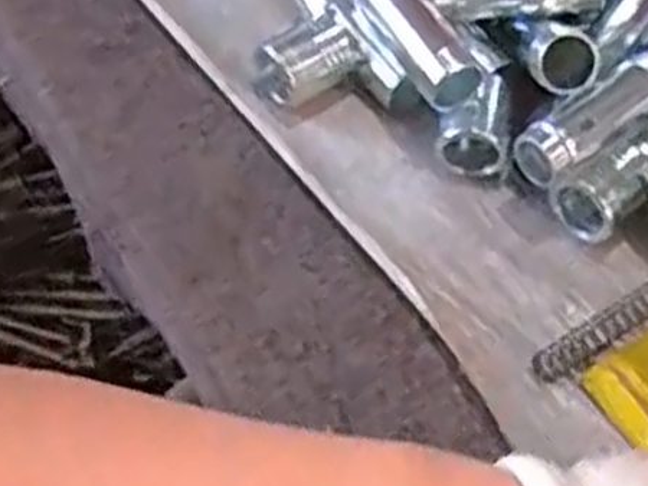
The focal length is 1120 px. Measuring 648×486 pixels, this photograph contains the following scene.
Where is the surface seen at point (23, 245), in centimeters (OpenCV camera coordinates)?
(-23.5, 0.1, 89.7)

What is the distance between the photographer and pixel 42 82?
0.475m

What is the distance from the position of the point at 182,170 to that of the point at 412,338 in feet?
0.375

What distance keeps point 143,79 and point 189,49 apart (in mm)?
24

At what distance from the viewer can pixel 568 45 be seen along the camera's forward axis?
0.437 meters

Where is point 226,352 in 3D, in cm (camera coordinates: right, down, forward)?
(-3.5, 3.9, 40.7)

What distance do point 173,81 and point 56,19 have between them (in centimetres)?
6.1

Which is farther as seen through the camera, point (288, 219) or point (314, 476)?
point (288, 219)

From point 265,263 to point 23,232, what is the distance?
52.4 cm

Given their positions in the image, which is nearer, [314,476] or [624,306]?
[314,476]

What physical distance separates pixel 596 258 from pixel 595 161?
3.9cm

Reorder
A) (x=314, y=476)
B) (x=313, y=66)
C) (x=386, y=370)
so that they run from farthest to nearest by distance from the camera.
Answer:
1. (x=313, y=66)
2. (x=386, y=370)
3. (x=314, y=476)

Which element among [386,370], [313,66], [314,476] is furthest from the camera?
[313,66]

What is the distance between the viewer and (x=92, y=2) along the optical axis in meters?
0.489

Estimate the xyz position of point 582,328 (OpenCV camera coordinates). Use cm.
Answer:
(9.5, 3.1, 40.7)

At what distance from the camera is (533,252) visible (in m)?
0.432

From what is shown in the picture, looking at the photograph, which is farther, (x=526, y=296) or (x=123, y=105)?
(x=123, y=105)

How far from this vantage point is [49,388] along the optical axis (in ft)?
0.918

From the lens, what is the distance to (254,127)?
45.9cm

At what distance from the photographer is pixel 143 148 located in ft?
1.491

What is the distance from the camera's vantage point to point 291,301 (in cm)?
41.2

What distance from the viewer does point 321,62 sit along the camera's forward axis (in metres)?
0.454

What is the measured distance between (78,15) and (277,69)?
98 millimetres
